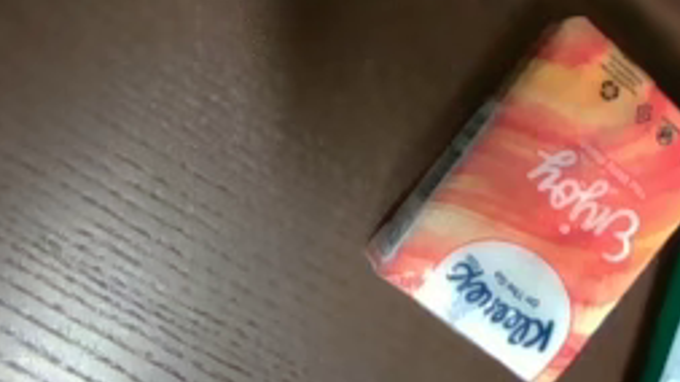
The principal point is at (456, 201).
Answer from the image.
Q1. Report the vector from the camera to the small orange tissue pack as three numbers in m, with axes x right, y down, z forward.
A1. (0.028, -0.007, 0.201)

